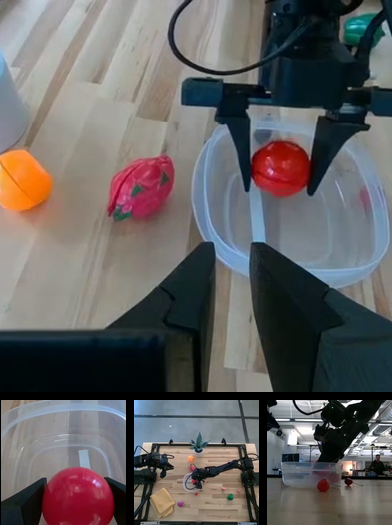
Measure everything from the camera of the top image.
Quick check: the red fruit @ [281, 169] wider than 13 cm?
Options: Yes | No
No

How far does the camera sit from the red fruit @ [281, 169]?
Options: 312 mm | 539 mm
312 mm

